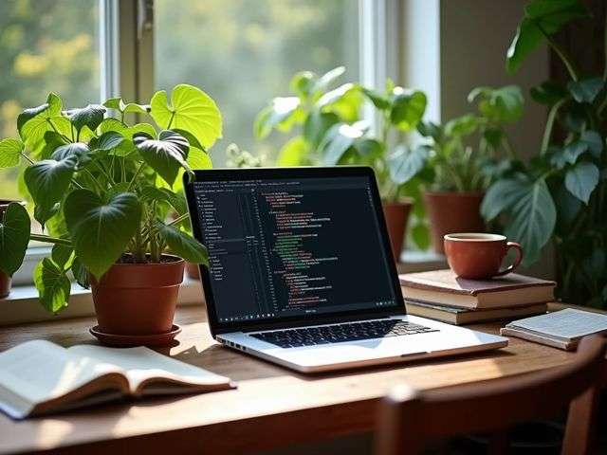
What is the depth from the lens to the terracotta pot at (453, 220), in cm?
233.8
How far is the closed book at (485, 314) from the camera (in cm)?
181.0
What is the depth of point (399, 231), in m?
2.29
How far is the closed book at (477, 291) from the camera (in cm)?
182.7
